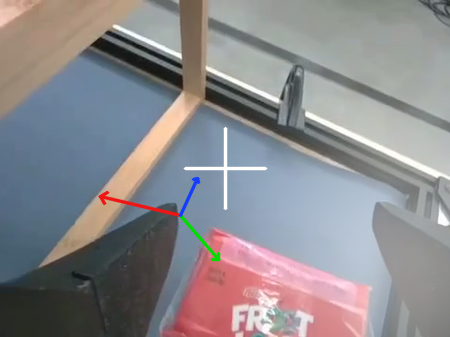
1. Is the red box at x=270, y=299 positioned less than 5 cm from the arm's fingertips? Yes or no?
Yes
